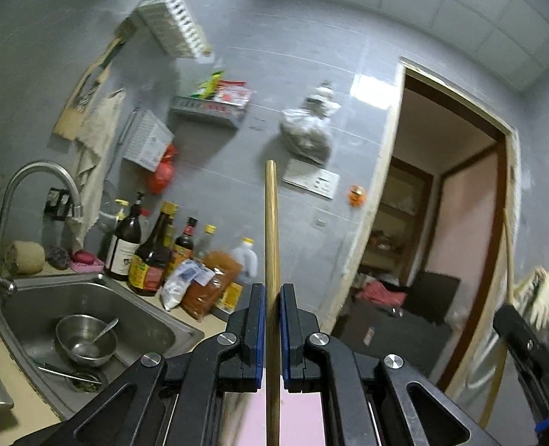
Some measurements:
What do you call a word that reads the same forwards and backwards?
A palindrome
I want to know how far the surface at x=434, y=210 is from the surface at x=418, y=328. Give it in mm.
1207 millimeters
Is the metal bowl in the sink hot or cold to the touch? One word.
Unknown
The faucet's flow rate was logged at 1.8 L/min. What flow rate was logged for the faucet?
The faucet's logged flow rate is 1.8 L/min.
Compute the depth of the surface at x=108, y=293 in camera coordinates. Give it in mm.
519 millimeters
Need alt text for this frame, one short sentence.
A dark gripper with an upright wooden stick in a grey-tiled kitchen.
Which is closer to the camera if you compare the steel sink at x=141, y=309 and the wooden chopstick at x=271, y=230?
the wooden chopstick
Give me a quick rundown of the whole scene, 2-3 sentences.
It's a kitchen corner with grey tiled walls, a sink on the left and a row of bottles and bags along the counter. A dark gripper in the foreground has a long wooden stick upright between its jaws. An open doorway on the right leads to another room.
